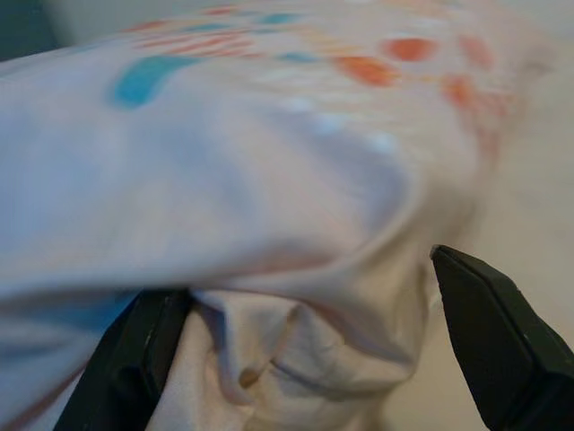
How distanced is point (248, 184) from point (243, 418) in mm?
53

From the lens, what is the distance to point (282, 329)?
8.7 centimetres

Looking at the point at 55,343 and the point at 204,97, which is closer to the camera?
the point at 55,343

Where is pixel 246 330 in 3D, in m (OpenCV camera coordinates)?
(-0.009, 0.027, 0.081)

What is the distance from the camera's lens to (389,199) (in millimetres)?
97

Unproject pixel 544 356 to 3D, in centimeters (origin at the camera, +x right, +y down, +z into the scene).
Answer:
(4.7, 2.7, 6.7)

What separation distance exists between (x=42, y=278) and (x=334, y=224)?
0.065m

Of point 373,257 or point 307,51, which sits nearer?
point 373,257

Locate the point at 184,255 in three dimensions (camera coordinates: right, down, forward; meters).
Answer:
(-0.022, 0.010, 0.080)

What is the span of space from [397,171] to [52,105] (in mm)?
103

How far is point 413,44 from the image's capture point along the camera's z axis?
0.203 metres

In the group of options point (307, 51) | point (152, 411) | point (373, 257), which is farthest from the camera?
point (307, 51)

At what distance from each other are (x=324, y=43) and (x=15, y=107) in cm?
13.4

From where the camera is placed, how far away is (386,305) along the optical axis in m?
0.099

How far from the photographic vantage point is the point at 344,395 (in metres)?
0.109

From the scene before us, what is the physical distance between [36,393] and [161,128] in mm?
70

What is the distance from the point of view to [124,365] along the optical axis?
66 millimetres

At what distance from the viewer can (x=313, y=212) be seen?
0.293 feet

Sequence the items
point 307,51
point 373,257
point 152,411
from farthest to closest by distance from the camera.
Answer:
point 307,51 → point 373,257 → point 152,411

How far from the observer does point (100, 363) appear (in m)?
0.067

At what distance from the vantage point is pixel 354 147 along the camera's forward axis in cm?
10.3

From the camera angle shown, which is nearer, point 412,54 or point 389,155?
point 389,155
